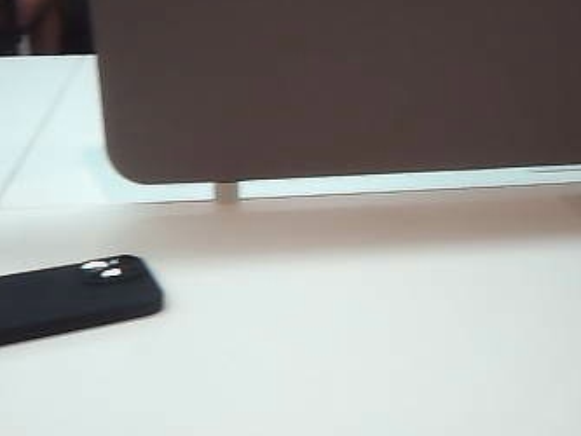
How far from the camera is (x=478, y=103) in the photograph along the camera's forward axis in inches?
27.61

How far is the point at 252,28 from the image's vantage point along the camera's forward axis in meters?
0.652

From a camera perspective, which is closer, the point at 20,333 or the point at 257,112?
the point at 20,333

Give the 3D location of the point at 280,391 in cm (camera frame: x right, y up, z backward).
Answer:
(-0.6, -9.6, -43.6)

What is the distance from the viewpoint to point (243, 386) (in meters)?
0.442

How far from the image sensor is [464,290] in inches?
21.60

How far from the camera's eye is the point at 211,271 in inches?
22.84

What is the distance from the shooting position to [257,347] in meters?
0.479

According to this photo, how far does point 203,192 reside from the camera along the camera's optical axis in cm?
73.4

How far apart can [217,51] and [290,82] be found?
66mm

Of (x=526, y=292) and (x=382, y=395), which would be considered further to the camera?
(x=526, y=292)

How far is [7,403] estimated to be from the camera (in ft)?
1.405

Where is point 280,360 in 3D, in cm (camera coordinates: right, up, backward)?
(-0.6, -8.4, -46.5)

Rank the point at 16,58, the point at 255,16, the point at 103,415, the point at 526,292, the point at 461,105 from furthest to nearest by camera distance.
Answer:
the point at 16,58 > the point at 461,105 > the point at 255,16 > the point at 526,292 > the point at 103,415

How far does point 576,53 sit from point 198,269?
38.4cm

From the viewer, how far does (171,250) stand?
2.016 ft

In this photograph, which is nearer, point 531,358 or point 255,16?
point 531,358

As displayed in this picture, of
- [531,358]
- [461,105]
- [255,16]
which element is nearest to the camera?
[531,358]

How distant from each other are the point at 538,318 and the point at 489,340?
0.155ft

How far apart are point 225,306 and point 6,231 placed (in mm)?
229

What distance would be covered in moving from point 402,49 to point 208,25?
0.535 feet

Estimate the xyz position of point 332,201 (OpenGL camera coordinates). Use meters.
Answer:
(0.038, 0.015, -0.712)

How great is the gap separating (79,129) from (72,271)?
0.412 metres
